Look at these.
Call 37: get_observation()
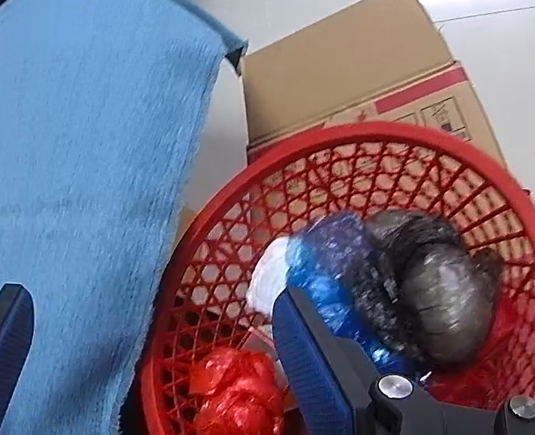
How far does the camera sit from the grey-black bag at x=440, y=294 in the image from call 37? 22.5 cm.
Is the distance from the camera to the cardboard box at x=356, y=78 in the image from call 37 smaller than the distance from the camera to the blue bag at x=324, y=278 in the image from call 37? No.
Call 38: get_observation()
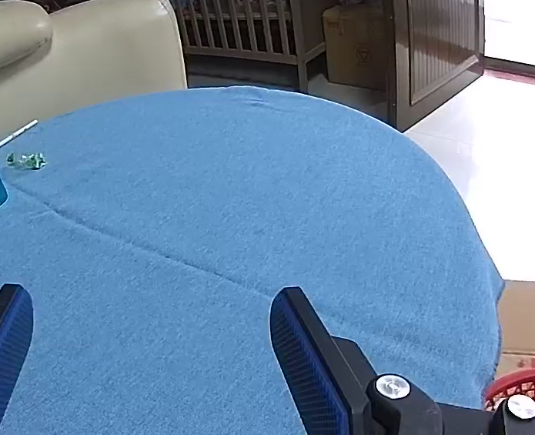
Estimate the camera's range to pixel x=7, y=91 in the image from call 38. 80.5 cm.
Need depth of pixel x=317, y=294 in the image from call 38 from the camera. 43.6 cm.
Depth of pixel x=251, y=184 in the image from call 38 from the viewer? 59.5 cm.
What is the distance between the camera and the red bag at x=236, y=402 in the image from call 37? 25.3 cm.
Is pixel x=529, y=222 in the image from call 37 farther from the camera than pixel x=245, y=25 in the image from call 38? No.
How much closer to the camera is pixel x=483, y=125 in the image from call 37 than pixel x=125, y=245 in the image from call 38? 13.5 cm.
